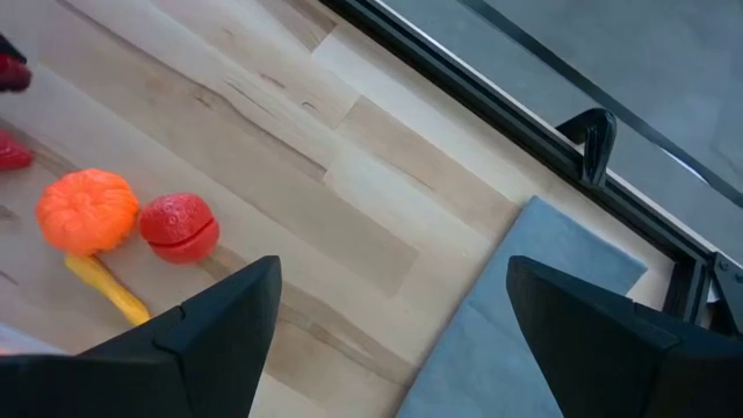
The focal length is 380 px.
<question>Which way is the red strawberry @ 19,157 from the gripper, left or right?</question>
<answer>Left.</answer>
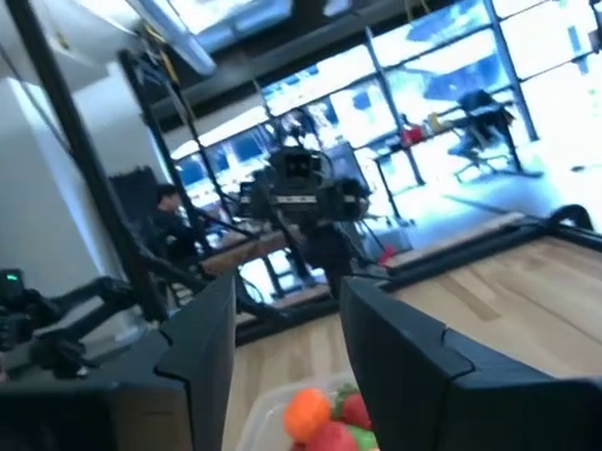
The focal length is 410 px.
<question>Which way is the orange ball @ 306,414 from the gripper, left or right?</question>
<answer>Right.</answer>
